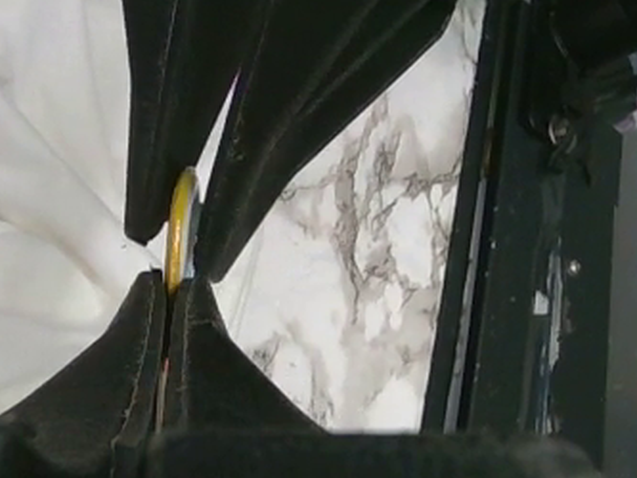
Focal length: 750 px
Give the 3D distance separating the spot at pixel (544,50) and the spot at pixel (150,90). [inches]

approx 19.5 in

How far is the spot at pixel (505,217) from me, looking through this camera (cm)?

The camera is 52.2 cm from the spot at pixel (505,217).

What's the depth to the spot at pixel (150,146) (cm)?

It's roughly 14.2 cm from the lens.

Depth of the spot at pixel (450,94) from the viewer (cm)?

The depth is 51.2 cm.

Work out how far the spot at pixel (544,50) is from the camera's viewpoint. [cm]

57.5 cm.

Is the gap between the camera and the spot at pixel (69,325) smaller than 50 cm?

yes

